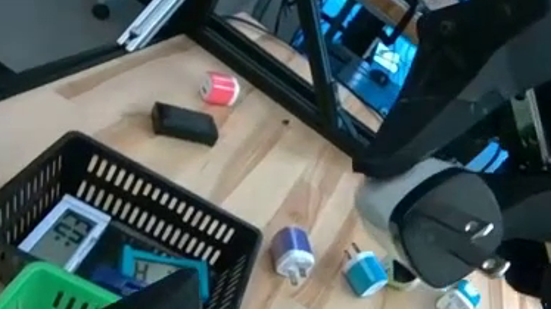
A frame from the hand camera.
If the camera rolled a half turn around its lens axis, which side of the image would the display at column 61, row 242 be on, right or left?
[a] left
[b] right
b

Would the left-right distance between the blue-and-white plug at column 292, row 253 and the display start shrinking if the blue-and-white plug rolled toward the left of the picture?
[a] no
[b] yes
b

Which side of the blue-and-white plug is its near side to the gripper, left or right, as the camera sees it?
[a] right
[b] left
a

